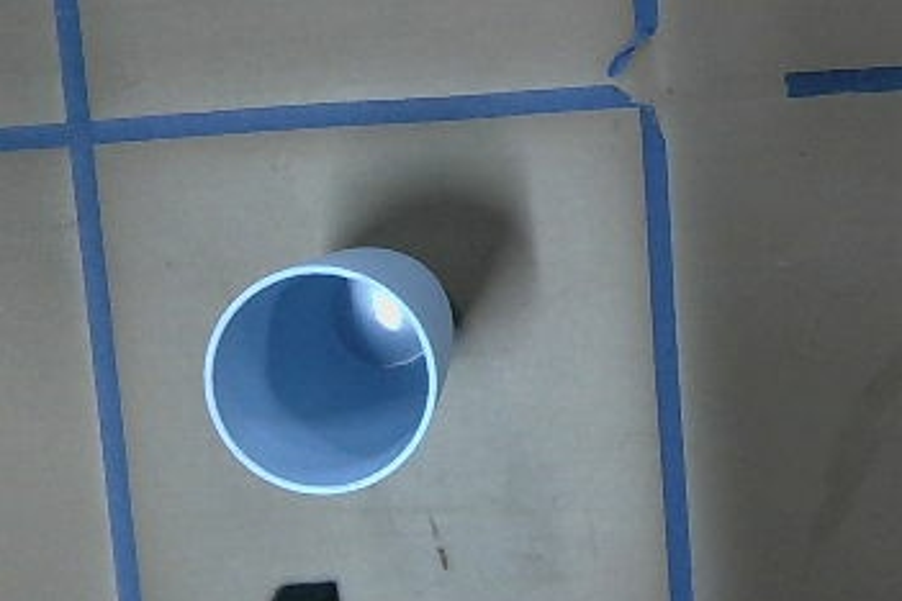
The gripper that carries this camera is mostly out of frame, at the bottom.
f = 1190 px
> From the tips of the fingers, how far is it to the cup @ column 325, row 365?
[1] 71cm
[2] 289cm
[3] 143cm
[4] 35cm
4
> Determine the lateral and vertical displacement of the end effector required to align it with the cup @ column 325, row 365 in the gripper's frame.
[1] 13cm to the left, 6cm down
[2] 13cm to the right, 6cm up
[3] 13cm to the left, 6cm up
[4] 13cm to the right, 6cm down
1
